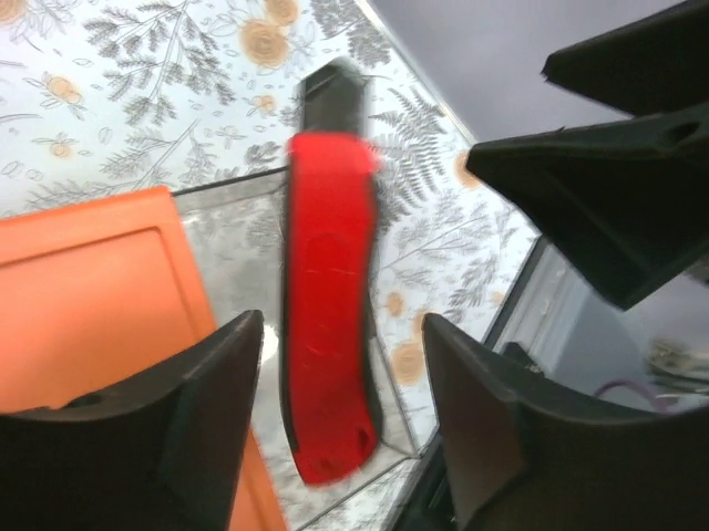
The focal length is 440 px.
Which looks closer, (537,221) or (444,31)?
(537,221)

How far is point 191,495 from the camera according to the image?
3.32 inches

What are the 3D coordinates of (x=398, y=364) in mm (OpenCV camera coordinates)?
(47, 86, 393)

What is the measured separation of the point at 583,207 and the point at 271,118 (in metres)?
0.272

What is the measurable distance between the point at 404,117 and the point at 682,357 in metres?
0.514

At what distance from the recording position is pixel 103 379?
15.4 cm

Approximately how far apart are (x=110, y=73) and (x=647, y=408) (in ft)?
2.372

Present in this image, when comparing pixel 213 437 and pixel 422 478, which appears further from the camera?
pixel 422 478

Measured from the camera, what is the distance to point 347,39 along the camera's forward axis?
400 mm

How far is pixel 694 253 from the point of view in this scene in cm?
12.1

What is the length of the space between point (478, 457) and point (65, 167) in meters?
0.302

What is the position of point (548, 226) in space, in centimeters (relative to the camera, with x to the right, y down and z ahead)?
(7.7, -1.6, 16.5)

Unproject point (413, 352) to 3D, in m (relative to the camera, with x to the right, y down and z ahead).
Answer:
(0.063, 0.077, 0.403)

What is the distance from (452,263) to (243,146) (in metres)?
0.230

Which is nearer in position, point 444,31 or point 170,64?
point 170,64

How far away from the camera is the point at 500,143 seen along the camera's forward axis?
0.530 feet

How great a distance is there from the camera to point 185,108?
322 mm

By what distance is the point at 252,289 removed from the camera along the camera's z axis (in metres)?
0.334

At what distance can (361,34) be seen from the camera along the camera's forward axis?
16.09 inches

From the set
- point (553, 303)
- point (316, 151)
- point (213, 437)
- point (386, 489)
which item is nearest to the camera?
point (213, 437)

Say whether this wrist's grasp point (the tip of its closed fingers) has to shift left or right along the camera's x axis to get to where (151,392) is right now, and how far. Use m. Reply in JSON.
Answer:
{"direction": "left", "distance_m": 0.034}

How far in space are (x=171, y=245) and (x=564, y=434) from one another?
15.1 centimetres

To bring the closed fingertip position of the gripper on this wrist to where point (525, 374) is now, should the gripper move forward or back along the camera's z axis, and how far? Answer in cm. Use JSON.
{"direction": "back", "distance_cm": 5.8}

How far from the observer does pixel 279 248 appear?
34.8cm

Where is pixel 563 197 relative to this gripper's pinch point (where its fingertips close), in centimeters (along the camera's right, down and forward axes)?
(7.8, -4.3, 0.3)

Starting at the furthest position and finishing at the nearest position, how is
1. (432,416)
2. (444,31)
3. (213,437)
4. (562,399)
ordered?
(444,31)
(432,416)
(213,437)
(562,399)

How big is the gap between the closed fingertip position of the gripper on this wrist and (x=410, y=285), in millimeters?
267
